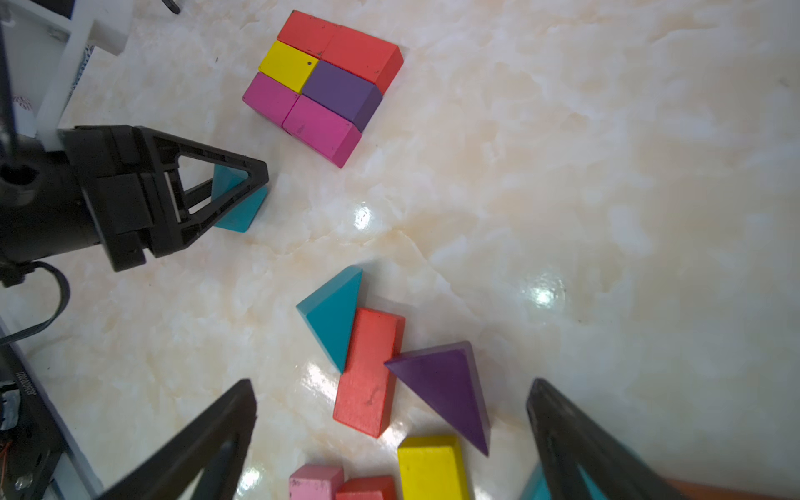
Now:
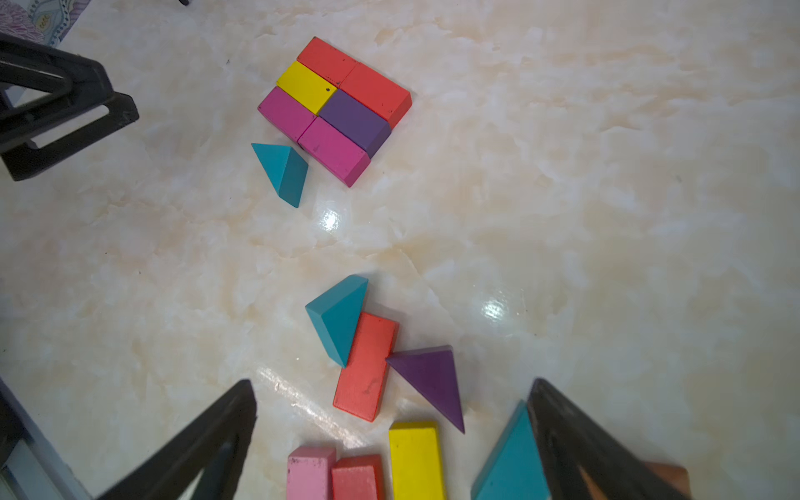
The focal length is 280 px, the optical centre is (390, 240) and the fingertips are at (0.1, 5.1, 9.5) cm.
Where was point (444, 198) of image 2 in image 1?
[448, 163]
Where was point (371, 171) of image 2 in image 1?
[363, 146]
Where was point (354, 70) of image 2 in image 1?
[335, 35]
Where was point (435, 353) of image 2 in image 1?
[444, 352]
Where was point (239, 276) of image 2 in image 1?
[237, 279]
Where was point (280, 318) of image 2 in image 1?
[279, 321]
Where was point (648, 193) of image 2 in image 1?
[734, 111]
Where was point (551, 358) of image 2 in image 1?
[605, 350]
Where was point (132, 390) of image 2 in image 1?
[148, 403]
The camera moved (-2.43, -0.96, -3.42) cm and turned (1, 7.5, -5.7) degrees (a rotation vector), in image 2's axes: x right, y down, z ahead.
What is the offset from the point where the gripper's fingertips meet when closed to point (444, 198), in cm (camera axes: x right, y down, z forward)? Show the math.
In image 1: (448, 163)
Lens distortion: small
Without the rotation = (448, 163) rotated by (-1, -7.5, 5.7) degrees = (417, 174)
Disparity in x = 417 - 444 = -27 px
Pixels from centre = 417 - 390 = 27 px
Depth = (focal length × move right - pixels from centre × move ahead) / disparity = (280 × (-2.43) - 27 × (-3.42)) / (-27) = (-680.4 - (-92.34)) / (-27) = -588.06 / (-27) = 21.8 cm
Right of the camera ≈ 4.2 cm
Down from the camera ≈ -3.0 cm
Offset = (right, down, depth) - fingertips = (4.2, -3.0, 21.8) - (0.1, 5.1, 9.5) = (4.1, -8.1, 12.3) cm
Would closing now pinch that exact spot? no
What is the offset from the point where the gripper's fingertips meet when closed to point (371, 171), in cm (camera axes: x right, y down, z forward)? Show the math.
In image 1: (363, 146)
Lens distortion: small
Without the rotation = (363, 146) rotated by (-1, -7.5, 5.7) degrees = (335, 146)
Disparity in x = 335 - 371 = -36 px
Pixels from centre = 335 - 390 = -55 px
Depth = (focal length × move right - pixels from centre × move ahead) / disparity = (280 × (-2.43) - (-55) × (-3.42)) / (-36) = (-680.4 - 188.1) / (-36) = -868.5 / (-36) = 24.1 cm
Right of the camera ≈ -1.7 cm
Down from the camera ≈ -5.5 cm
Offset = (right, down, depth) - fingertips = (-1.7, -5.5, 24.1) - (0.1, 5.1, 9.5) = (-1.8, -10.6, 14.6) cm
Would closing now pinch that exact spot? no
